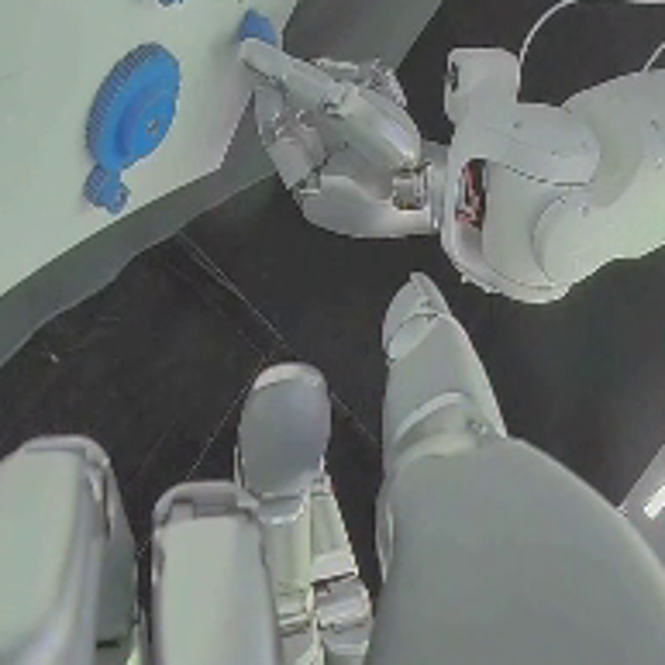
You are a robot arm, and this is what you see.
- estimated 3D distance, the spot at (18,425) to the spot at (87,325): 17.8 centimetres.
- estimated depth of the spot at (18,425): 70.7 centimetres.
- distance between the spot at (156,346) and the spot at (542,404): 87.4 centimetres.
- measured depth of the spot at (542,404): 106.4 centimetres.
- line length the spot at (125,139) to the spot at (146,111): 1.6 centimetres.
